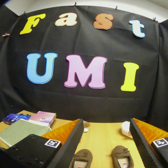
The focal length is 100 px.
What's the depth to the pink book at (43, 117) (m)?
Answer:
Approximately 0.620 metres.
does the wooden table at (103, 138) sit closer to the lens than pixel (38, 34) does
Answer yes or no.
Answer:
Yes
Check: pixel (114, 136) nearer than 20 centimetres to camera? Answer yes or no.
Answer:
No
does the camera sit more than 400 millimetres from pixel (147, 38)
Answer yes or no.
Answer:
Yes
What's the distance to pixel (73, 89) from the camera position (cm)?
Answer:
Maybe 83.2 centimetres.
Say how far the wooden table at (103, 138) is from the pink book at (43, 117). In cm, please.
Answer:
~43.8 centimetres
